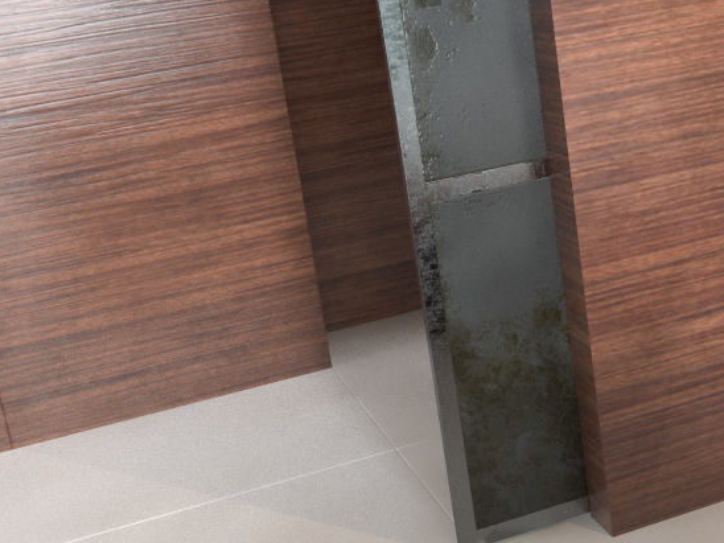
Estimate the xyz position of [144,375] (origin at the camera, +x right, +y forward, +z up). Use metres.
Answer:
(-0.56, 3.14, -0.27)

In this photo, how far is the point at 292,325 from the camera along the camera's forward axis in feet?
10.6

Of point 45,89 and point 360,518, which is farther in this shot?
point 45,89

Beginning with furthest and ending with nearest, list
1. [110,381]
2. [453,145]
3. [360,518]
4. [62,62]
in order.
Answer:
[110,381]
[62,62]
[360,518]
[453,145]

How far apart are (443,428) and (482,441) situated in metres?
0.09

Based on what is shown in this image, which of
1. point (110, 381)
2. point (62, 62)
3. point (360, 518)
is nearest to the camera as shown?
point (360, 518)

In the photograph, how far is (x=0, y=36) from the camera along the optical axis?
2.85m

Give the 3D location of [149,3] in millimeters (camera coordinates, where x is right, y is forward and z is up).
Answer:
(-523, 2921, 666)

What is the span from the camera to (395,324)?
3.54 m

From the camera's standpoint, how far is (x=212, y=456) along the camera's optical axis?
284 centimetres

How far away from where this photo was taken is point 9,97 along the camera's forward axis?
289 centimetres

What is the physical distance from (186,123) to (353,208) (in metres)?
0.67

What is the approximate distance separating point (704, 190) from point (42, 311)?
68.3 inches

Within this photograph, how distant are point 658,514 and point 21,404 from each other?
65.9 inches

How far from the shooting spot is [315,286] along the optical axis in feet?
10.5

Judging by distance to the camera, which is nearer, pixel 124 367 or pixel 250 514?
pixel 250 514

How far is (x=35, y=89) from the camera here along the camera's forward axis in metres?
2.90

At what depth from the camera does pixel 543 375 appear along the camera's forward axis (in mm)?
2166

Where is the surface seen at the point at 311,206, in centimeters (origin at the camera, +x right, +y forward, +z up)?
(-15, 346, 19)

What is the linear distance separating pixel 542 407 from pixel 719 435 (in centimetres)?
35

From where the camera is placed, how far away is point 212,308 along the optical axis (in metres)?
3.15

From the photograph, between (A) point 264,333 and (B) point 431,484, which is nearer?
(B) point 431,484

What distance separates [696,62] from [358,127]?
61.7 inches
